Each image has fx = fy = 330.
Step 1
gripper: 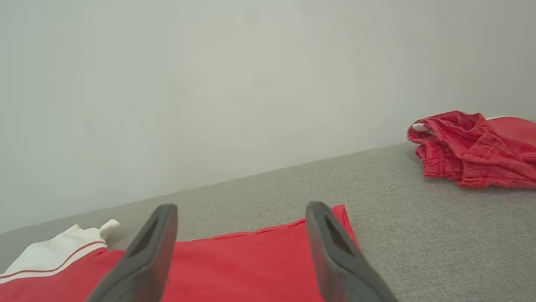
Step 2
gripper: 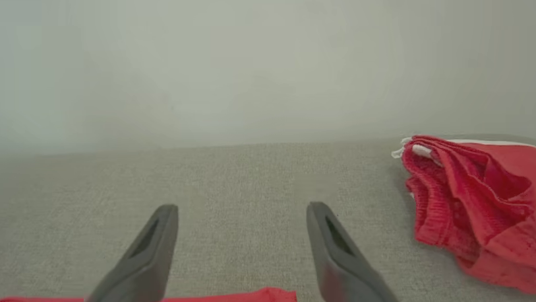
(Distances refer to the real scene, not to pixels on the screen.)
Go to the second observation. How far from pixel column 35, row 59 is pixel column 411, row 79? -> 21.4 inches.
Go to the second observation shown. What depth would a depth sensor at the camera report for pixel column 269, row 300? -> 7.5 inches.
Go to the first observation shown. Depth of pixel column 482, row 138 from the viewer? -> 12.1 inches.
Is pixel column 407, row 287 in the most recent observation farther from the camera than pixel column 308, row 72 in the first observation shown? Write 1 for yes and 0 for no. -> 0
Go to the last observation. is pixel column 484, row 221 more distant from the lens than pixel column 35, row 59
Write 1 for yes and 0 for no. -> 0
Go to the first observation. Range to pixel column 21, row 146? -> 27.2 inches.
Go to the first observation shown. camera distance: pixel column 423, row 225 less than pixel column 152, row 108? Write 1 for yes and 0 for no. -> 1
